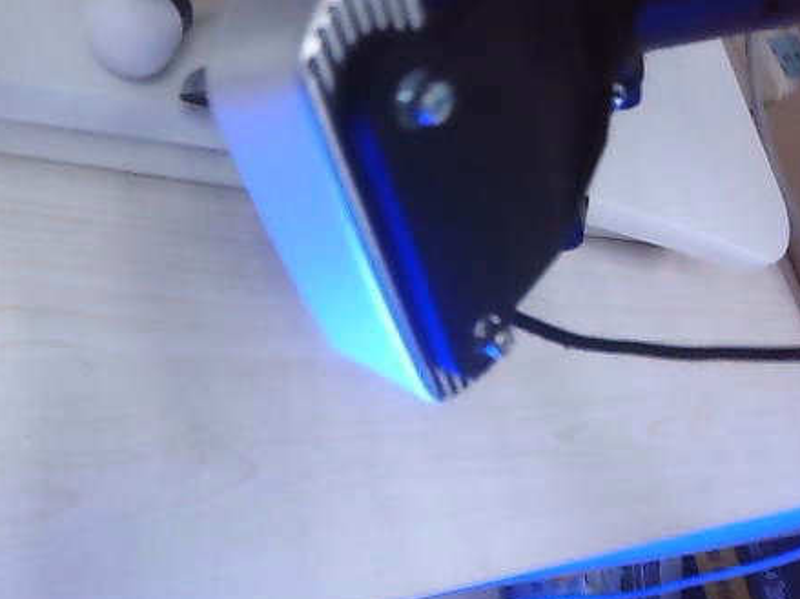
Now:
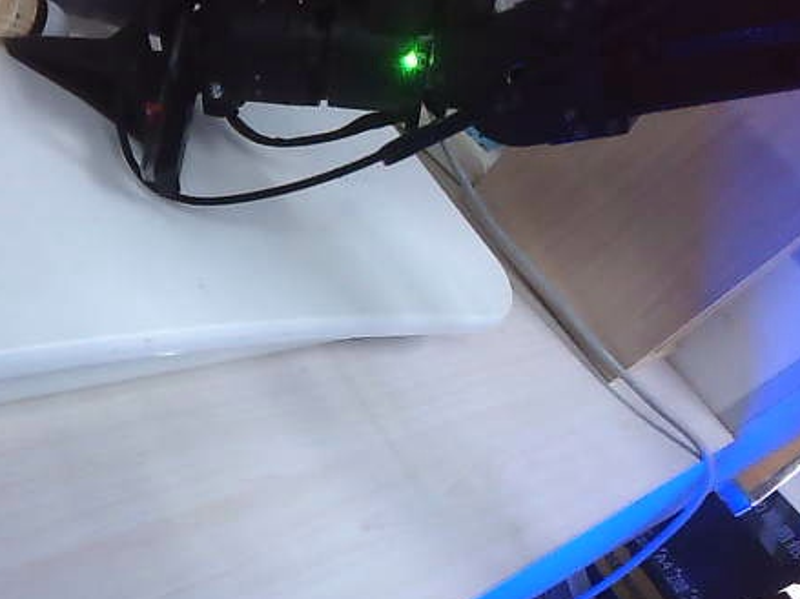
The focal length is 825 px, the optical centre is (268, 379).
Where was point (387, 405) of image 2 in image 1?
[609, 317]
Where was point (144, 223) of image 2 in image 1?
hidden
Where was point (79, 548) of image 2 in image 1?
[284, 360]
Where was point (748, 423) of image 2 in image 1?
out of view
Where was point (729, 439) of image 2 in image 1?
out of view
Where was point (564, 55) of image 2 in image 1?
moved
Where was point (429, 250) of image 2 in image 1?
[716, 160]
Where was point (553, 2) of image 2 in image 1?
moved
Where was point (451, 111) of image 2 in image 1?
moved
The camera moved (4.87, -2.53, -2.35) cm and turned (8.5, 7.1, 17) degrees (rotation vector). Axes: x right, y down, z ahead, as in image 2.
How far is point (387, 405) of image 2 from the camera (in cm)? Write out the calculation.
Same point in image 1: (609, 317)
Lens distortion: small
With the camera's turn undone = (609, 317) rotated by (-8.5, -7.1, -17) degrees = (480, 360)
Disparity in x = 480 - 387 = 93 px
Pixels from centre = 480 - 268 = 212 px
Depth = (focal length * move right - pixels from centre * move ahead) / disparity = (825 * 4.87 - 212 * (-2.35)) / 93 = (4017.75 - (-498.2)) / 93 = 4515.95 / 93 = 48.6 cm
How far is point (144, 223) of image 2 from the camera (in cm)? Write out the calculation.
Same point in image 1: hidden, so can't triangulate
Depth by eye ~ 38.6 cm
